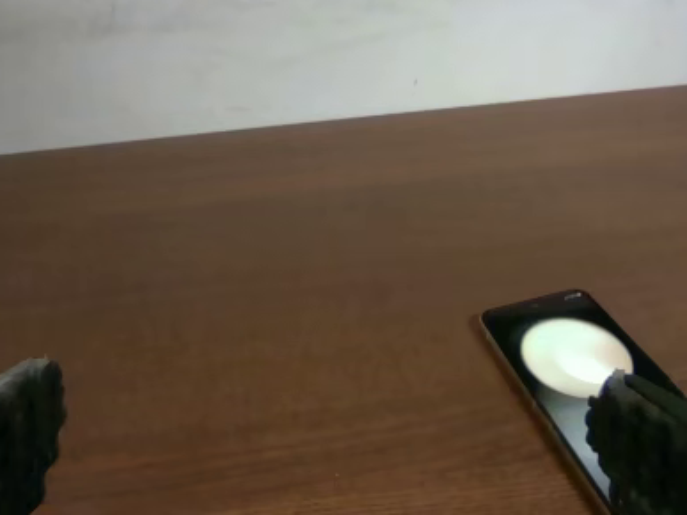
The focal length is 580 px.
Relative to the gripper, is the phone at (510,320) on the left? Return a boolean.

False

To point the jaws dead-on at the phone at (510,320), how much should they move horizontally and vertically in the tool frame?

4.0 inches right; 5.7 inches down

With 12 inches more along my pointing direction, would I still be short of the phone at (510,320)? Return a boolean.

False

